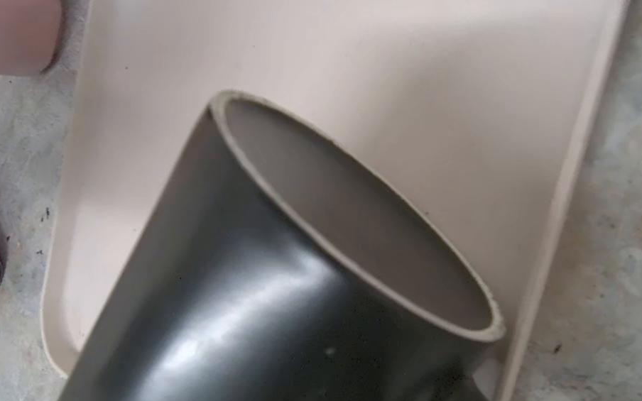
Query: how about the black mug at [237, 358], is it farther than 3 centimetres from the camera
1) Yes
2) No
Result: 1)
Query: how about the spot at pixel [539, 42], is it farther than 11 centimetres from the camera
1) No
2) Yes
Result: 2)
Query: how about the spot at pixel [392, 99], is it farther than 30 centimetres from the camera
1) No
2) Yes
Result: 1)
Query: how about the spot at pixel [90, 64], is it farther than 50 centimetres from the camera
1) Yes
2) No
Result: 2)
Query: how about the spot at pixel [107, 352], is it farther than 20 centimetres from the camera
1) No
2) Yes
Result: 1)
